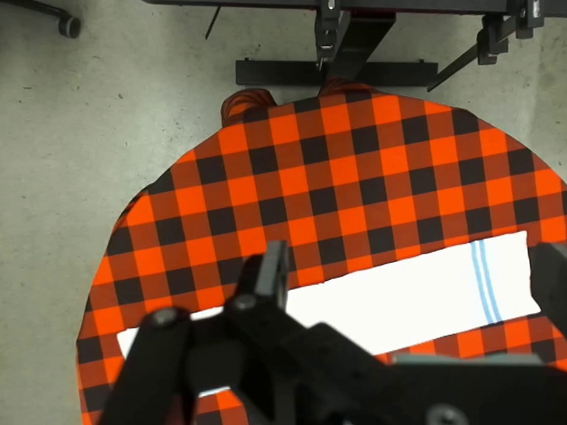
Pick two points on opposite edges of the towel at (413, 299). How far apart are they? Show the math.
Real size ≈ 14.4 cm
Endpoints: (403, 259), (424, 342)
Size in the image = √((424 − 403)² + (342 − 259)²) = 86 px
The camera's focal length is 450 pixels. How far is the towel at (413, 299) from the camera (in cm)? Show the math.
Distance from the camera = focal length × real size / size in the image = 450 × 14.4 / 86 = 75.3 cm
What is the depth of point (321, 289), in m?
0.72
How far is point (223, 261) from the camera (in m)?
0.73
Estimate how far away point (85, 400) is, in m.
0.73
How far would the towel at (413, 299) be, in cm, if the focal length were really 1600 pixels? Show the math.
Distance from the camera = focal length × real size / size in the image = 1600 × 14.4 / 86 = 267.9 cm
